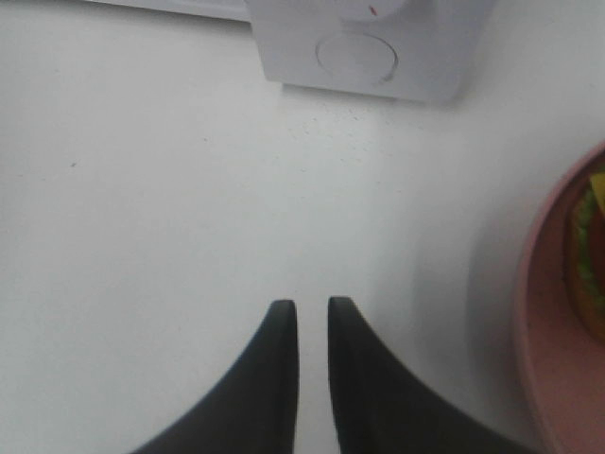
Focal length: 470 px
I want to know how far the point at 493,120 is from the point at 85,26. [m] Leave out the unit.
0.236
How distant is the point at 317,188 from the point at 487,266? [m] Leave out the unit.
0.086
Tell me the distance from the camera to the point at 487,266. [m] Leave out the unit.
0.216
The point at 219,290 is how far from the point at 61,129? [m] Leave out the unit.
0.128
How much extra distance from the camera does the point at 85,26 have compared with the point at 599,388? [m] Leave out the unit.
0.080
Is the distance from the camera to the point at 219,290 smaller than the distance from the camera to the point at 61,129? (yes/no)
Yes.
Distance of the point at 317,188 from the lens? [m] Leave out the unit.
0.230
Is the point at 493,120 more than 0.16 m from where the picture was taken? (yes/no)
Yes.
